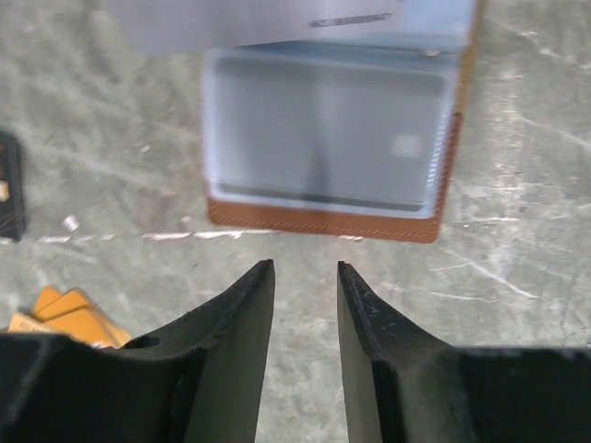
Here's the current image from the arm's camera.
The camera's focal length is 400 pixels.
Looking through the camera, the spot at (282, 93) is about 15.4cm away.
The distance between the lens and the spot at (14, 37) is 17.2cm.
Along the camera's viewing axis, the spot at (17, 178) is 19.6cm out.
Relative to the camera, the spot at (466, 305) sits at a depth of 18.9cm.
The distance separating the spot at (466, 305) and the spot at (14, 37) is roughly 23.3cm.
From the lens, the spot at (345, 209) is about 17.3cm away.
